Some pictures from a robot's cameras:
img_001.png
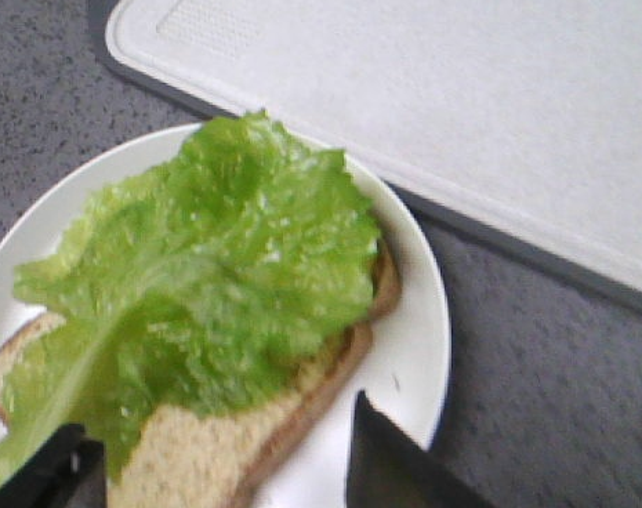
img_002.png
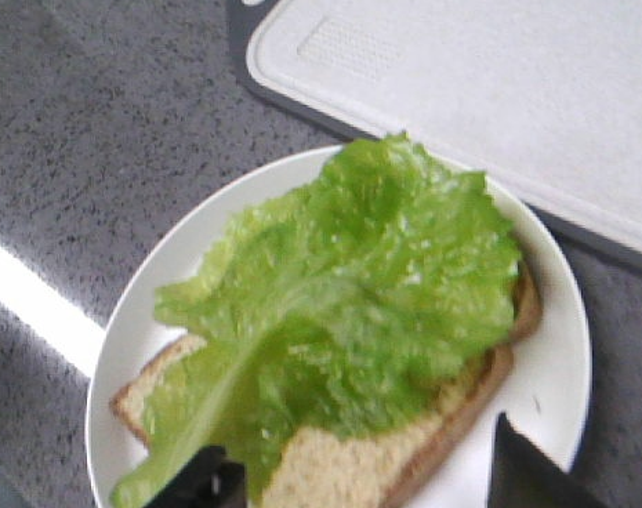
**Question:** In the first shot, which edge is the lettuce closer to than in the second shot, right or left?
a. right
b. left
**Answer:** b.

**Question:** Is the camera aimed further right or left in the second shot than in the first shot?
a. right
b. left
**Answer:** b.

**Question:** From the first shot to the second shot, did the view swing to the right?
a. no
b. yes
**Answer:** a.

